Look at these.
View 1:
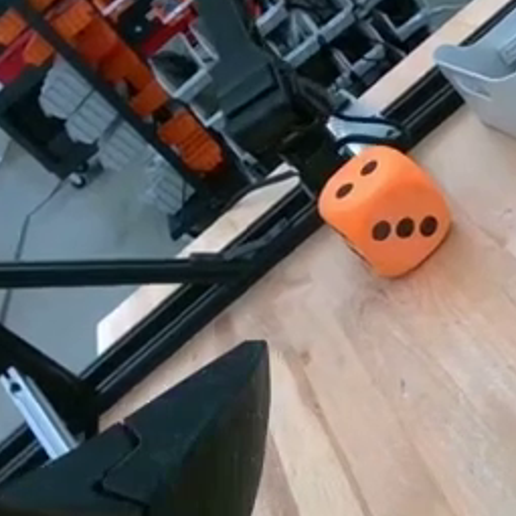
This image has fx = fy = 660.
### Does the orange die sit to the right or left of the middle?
right

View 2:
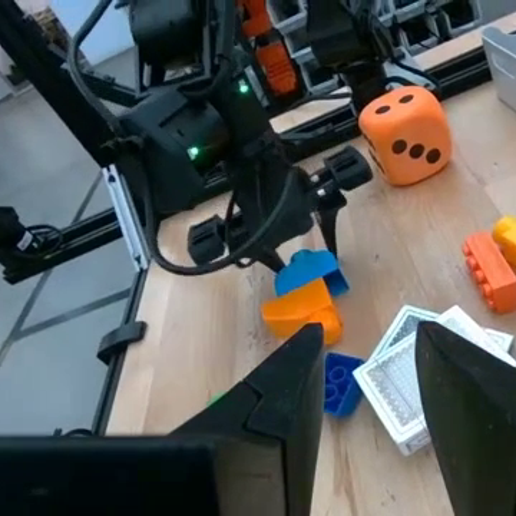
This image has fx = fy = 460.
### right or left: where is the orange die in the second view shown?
right

